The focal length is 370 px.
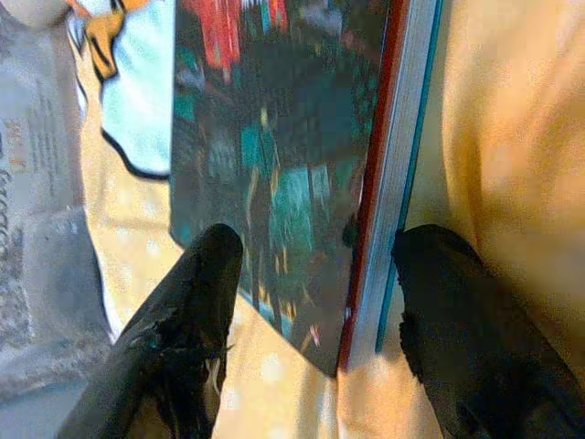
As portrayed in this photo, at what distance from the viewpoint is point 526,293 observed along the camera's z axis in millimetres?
80

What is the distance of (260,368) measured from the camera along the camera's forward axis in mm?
160

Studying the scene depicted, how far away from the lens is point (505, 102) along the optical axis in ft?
0.257

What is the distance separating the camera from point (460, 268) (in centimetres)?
7.9

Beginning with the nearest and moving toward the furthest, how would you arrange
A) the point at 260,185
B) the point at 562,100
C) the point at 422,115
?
the point at 562,100, the point at 422,115, the point at 260,185

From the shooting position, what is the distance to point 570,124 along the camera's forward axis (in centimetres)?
6.9

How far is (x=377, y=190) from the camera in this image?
101 mm

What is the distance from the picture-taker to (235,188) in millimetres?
148

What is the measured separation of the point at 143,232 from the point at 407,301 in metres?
0.193

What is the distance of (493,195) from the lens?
8.4 cm

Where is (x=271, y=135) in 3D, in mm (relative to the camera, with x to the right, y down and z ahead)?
(-8, -28, 126)

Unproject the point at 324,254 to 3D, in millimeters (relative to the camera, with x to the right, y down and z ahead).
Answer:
(9, 12, 115)

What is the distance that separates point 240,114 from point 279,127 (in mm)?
24

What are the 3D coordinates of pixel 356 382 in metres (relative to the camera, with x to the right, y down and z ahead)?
(0.021, 0.055, 0.123)

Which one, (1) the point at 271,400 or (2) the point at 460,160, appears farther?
(1) the point at 271,400

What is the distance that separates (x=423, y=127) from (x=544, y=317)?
1.99 inches

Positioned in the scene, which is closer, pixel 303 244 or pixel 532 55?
pixel 532 55

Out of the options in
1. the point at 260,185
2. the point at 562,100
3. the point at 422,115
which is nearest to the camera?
the point at 562,100

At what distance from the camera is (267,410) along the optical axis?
0.160 metres

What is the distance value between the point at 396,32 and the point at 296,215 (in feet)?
0.195

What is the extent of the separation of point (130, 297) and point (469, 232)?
0.236 meters

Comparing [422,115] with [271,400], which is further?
[271,400]

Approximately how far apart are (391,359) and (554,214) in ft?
0.200
